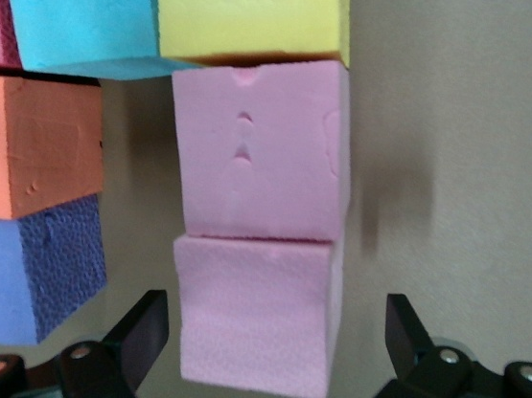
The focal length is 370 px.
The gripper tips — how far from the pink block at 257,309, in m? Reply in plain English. From the fingertips, the distance to the pink block at 257,309 comes to 0.034 m.
